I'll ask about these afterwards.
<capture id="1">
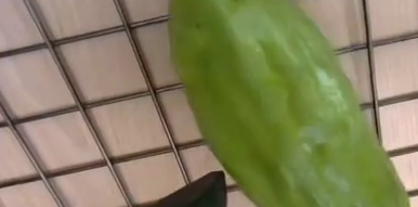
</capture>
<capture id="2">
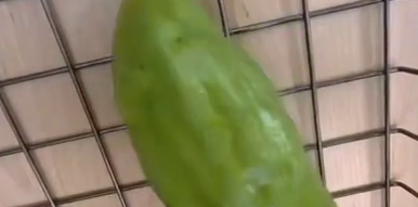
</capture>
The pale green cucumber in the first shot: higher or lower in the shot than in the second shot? higher
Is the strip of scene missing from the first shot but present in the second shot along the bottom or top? top
